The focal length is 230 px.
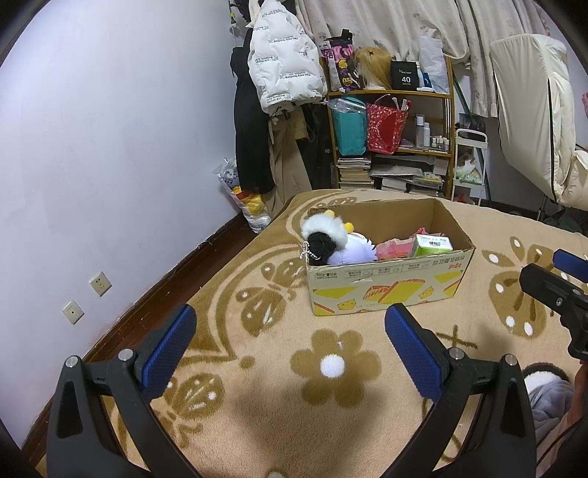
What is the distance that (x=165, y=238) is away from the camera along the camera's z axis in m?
1.038

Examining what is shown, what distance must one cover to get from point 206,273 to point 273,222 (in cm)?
80.5

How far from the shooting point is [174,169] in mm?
1004

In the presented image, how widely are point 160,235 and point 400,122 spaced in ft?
4.329

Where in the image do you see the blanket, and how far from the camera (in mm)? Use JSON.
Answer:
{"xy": [257, 368], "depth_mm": 270}

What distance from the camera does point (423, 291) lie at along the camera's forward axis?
0.291 metres

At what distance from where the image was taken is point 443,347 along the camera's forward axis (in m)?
0.065

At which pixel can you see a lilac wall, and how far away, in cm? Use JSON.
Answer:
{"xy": [110, 147], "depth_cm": 68.7}

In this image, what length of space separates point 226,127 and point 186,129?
0.280 meters

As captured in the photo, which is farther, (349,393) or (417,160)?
(417,160)

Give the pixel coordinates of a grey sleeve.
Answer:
(548, 401)

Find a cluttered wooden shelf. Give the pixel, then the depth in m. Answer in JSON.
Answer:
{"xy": [393, 121], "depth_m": 0.911}

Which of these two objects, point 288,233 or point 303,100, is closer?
point 288,233

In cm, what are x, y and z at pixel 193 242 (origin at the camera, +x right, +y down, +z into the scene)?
(-55.1, 1.1, 120.4)

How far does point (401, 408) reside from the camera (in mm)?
192

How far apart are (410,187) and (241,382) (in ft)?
4.217

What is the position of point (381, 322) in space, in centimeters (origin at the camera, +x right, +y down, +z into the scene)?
(13.5, 12.3, 30.3)

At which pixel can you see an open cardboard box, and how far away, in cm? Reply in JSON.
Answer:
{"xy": [386, 285], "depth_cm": 28.2}

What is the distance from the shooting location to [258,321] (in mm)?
355

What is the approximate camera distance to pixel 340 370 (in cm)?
25.6

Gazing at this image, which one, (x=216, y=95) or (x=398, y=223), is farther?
(x=216, y=95)

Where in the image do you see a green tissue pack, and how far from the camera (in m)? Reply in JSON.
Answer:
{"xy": [432, 245], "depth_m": 0.250}

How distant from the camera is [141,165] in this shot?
0.847 metres
